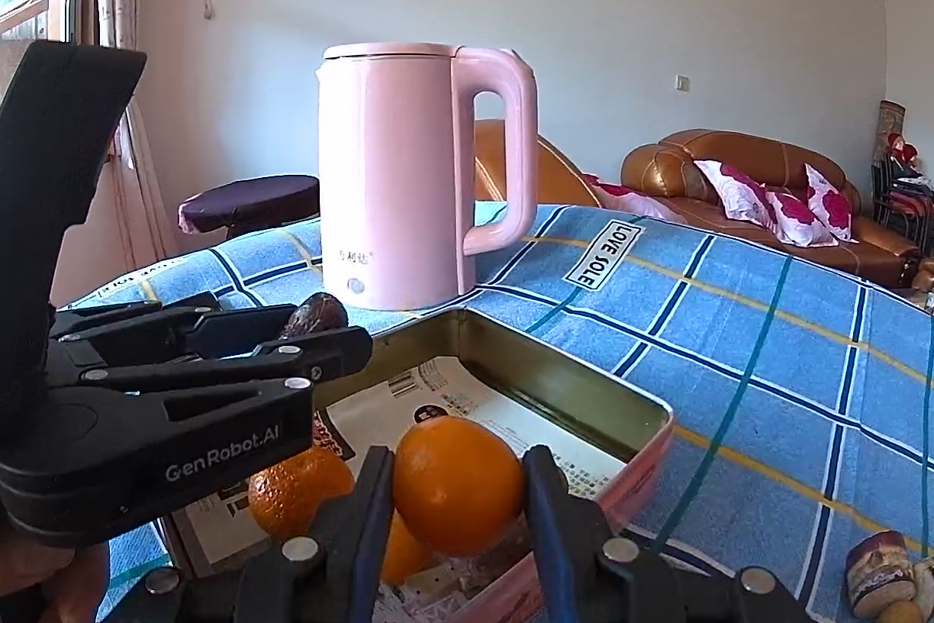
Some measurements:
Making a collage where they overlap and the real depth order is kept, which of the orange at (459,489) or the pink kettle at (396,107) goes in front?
the orange
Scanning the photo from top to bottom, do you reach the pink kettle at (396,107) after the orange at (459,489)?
no
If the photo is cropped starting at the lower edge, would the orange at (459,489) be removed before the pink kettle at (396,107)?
yes
